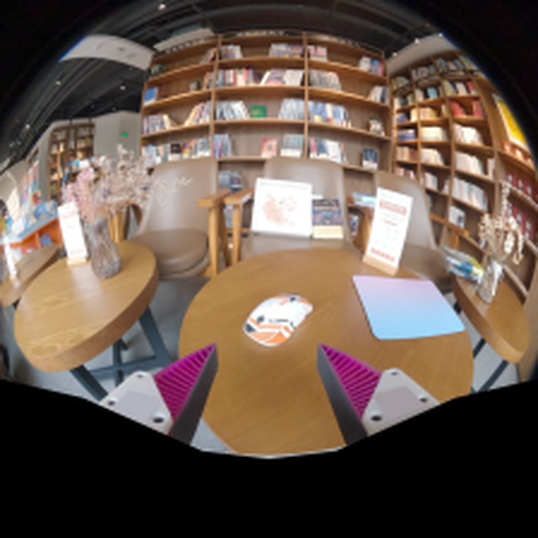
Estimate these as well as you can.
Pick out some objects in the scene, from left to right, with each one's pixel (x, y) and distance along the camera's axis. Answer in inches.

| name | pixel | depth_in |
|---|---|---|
| glass vase | [104, 255] | 15.6 |
| brown leather chair | [181, 222] | 41.9 |
| book | [255, 111] | 64.1 |
| book | [267, 145] | 72.0 |
| white orange computer mouse | [277, 318] | 12.1 |
| white framed picture | [282, 207] | 39.4 |
| book | [291, 145] | 64.5 |
| brown leather chair | [325, 178] | 40.4 |
| book | [327, 222] | 38.6 |
| book | [371, 159] | 66.9 |
| white sign stand | [392, 210] | 17.9 |
| pink blue mouse pad | [395, 308] | 14.5 |
| brown leather chair | [421, 255] | 34.6 |

